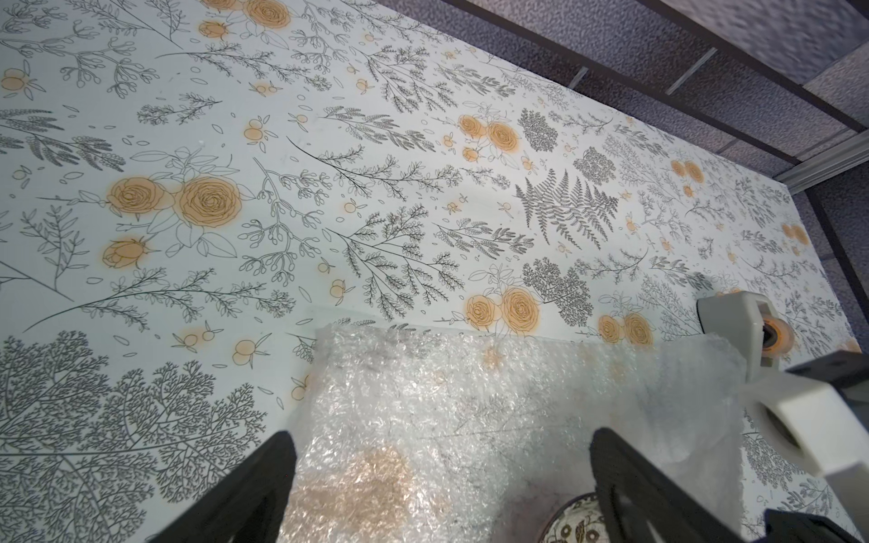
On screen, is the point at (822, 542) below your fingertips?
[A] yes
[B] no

[A] yes

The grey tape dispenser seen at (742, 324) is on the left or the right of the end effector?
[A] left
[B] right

[B] right

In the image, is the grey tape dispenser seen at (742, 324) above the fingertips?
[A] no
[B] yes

[B] yes

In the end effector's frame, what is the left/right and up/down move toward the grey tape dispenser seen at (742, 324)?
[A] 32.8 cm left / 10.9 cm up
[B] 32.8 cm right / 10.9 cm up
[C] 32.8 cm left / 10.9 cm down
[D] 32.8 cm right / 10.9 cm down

[D] 32.8 cm right / 10.9 cm down

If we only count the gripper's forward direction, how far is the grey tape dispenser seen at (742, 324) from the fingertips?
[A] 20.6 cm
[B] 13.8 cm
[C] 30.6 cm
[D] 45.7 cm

[A] 20.6 cm

